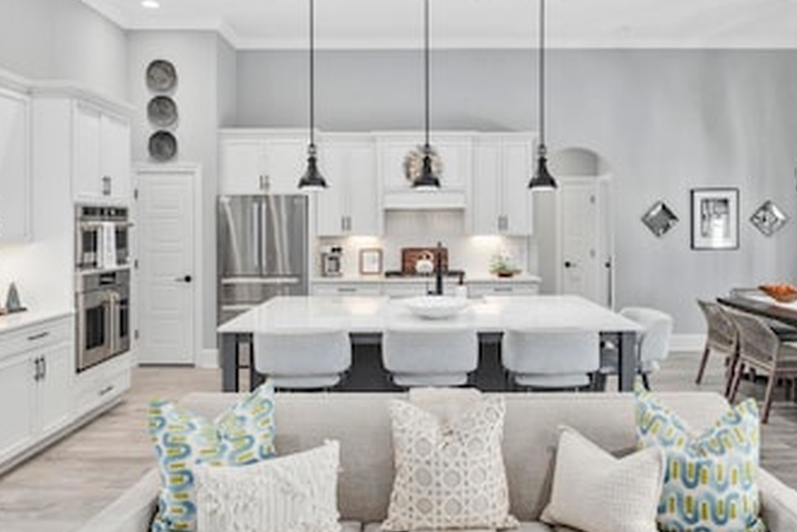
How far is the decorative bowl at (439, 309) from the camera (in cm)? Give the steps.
Opposite edges: (404, 307), (467, 307)
Physical span ≈ 36.9 cm
Apparent span = 467 − 404 = 63 px
Focal length ≈ 780 px
Depth = focal length × physical span / apparent span = 780 × 36.9 / 63 = 456.9 cm
